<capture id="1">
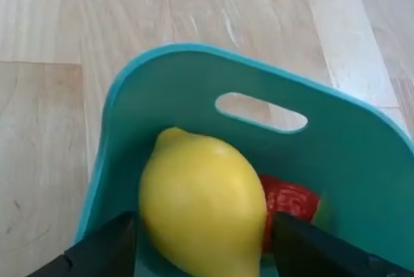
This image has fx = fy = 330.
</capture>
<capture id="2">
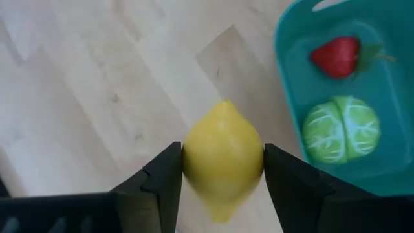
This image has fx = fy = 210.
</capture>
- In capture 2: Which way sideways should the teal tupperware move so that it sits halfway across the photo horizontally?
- Left.
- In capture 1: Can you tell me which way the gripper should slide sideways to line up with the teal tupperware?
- Right.
